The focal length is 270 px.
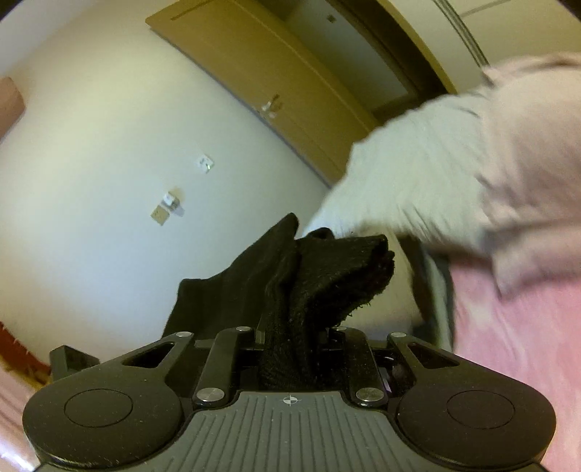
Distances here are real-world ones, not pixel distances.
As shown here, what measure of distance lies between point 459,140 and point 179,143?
4.447ft

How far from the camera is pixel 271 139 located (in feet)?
5.333

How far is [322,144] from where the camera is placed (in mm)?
1625

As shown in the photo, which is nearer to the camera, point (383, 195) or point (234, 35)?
point (383, 195)

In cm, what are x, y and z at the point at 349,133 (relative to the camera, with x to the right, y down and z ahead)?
(39.6, -82.0, 170.6)

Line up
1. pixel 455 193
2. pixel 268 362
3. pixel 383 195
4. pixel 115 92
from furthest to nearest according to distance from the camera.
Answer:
pixel 115 92 → pixel 383 195 → pixel 455 193 → pixel 268 362

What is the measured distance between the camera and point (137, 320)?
1295 mm

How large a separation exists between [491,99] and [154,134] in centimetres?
149.4

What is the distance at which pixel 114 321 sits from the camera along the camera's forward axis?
1.230 m

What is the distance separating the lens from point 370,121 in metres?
1.785

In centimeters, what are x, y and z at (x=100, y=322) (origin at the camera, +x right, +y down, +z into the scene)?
(-106.0, 38.5, 118.8)

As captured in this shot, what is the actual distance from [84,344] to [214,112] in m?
1.553

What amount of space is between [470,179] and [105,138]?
1585mm

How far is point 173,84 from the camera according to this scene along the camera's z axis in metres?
1.244

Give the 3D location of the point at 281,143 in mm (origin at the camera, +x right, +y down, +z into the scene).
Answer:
(-71, -706, 1659)

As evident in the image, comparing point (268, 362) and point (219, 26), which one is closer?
point (268, 362)

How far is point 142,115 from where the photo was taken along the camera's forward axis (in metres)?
1.193

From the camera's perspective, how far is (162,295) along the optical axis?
4.441ft

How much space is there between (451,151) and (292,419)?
69.7 cm

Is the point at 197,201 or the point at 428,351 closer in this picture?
the point at 428,351

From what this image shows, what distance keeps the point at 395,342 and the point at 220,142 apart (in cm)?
160.5

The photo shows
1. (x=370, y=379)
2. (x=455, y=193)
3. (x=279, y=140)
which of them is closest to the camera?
(x=370, y=379)

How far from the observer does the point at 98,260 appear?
1165mm
